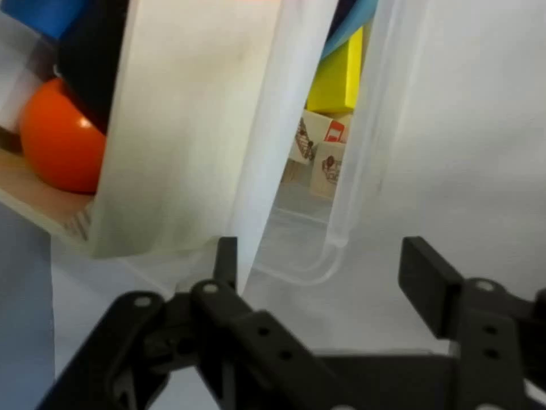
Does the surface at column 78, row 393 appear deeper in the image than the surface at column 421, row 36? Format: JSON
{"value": false}
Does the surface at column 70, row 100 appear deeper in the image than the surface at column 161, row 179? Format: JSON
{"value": true}
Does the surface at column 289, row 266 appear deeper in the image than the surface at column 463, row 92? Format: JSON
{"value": true}
